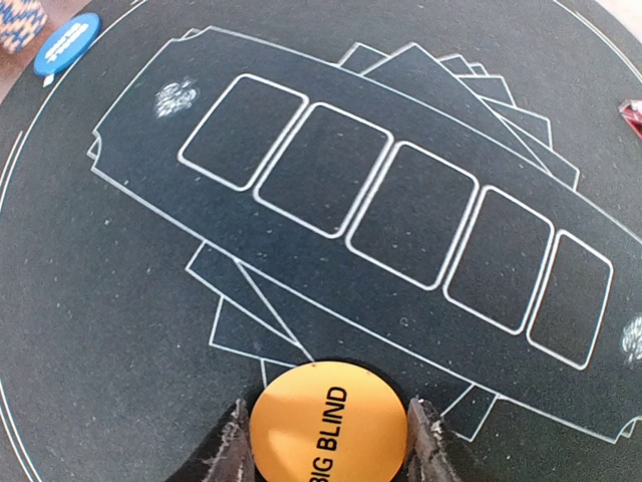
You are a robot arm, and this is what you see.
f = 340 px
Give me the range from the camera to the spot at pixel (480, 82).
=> It's 0.127 m away.
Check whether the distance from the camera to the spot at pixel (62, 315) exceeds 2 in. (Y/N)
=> Y
